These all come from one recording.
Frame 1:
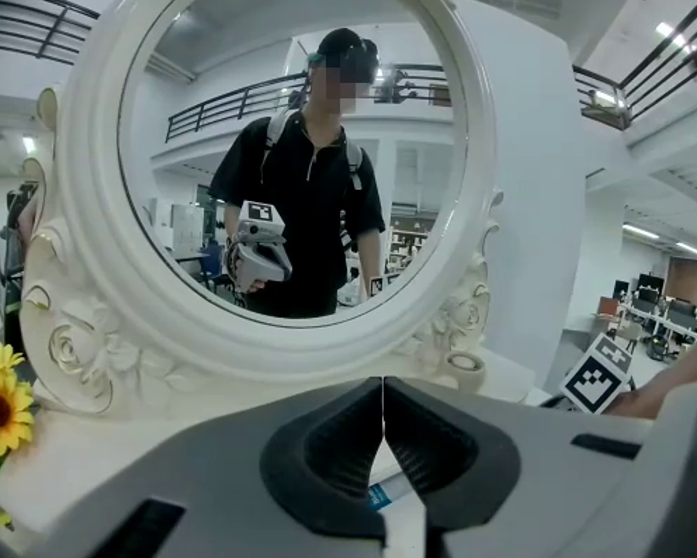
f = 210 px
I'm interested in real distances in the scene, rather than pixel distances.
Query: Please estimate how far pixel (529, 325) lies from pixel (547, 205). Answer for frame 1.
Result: approx 15.6 inches
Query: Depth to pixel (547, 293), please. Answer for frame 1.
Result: Roughly 19.8 inches.
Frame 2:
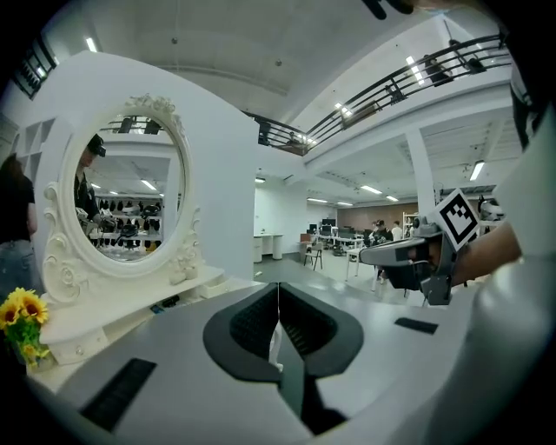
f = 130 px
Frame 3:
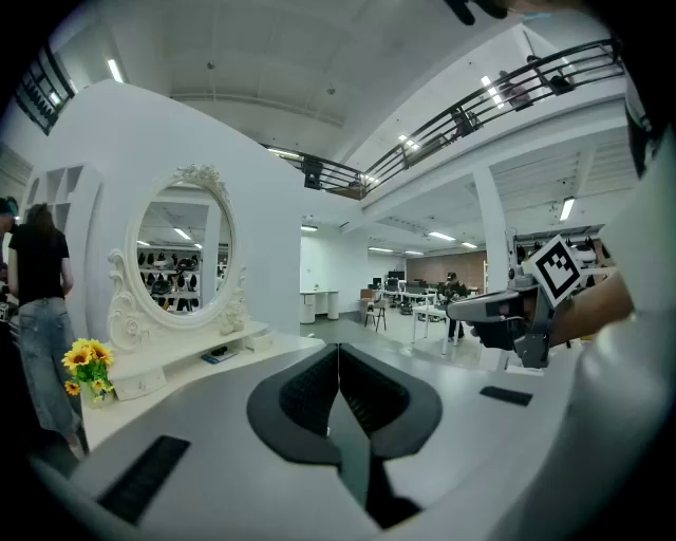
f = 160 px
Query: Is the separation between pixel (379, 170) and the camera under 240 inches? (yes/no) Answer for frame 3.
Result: yes
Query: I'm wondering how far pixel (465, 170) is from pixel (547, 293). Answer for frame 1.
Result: They're about 21.4 inches apart.
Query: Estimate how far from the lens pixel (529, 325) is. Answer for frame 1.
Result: Close to 21.0 inches.
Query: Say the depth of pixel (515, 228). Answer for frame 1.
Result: 20.5 inches.
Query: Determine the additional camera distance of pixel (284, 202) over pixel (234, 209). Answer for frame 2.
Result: Just about 140.2 inches.
